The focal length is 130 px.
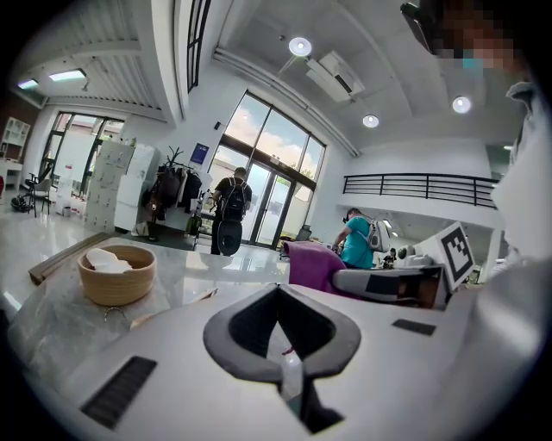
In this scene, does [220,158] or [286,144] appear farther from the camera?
[286,144]

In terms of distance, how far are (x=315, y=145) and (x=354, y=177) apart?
2.020 m

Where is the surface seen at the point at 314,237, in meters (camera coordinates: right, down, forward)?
(1.395, 0.593, 4.442)

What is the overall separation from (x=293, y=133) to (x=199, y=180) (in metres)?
3.374

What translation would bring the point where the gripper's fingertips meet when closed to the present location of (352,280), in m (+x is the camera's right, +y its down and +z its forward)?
(0.079, 0.014, 0.015)

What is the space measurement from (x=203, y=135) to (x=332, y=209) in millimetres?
4765

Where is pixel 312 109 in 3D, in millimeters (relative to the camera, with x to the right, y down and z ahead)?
(1220, -3565, 3346)

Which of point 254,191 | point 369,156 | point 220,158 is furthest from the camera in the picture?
point 369,156

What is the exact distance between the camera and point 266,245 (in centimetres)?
401.8

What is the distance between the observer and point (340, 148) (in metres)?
4.642

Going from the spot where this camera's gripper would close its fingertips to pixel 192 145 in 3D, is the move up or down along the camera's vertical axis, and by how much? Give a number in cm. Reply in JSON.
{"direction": "up", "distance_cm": 176.5}

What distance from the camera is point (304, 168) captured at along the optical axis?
431.0 cm

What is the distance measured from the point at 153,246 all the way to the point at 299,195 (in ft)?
13.967

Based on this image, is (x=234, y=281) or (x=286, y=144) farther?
(x=286, y=144)

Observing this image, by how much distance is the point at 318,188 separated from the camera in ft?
14.639

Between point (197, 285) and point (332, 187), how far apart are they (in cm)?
515.9

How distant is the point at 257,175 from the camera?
11.942 ft

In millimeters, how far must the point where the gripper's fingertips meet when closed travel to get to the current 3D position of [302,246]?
63

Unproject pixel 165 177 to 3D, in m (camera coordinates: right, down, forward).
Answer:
(-1.802, -0.705, 1.717)

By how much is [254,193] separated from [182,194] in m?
1.939

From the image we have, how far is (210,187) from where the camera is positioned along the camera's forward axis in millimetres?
3084

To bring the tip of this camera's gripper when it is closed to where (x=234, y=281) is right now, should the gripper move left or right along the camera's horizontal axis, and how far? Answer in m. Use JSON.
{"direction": "left", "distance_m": 0.173}

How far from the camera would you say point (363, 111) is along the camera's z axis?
321.3 cm

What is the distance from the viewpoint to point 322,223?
4.593 m

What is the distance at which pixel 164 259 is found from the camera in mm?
429

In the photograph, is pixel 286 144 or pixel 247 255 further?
pixel 286 144

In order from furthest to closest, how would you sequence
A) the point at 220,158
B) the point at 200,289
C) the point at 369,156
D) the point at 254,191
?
the point at 369,156, the point at 254,191, the point at 220,158, the point at 200,289
